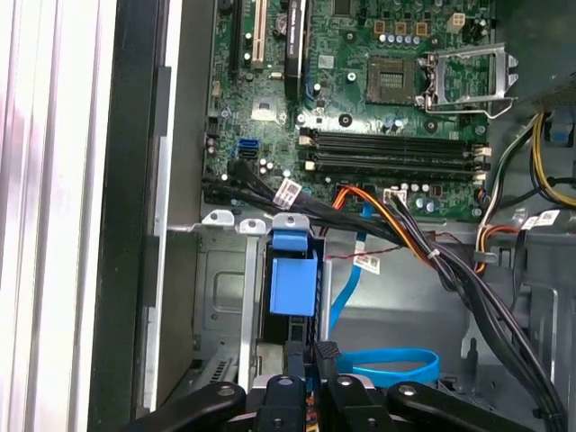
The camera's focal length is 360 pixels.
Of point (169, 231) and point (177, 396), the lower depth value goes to point (169, 231).
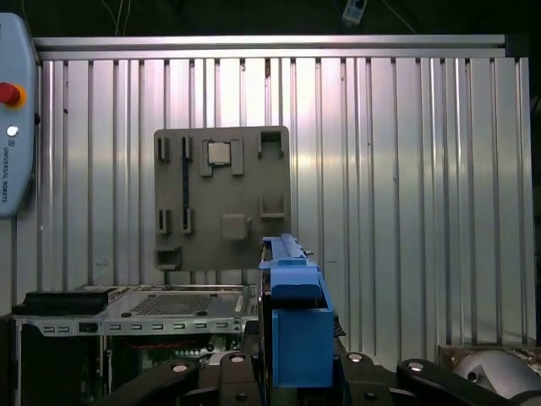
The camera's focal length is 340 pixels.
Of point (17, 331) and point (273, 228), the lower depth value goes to point (17, 331).
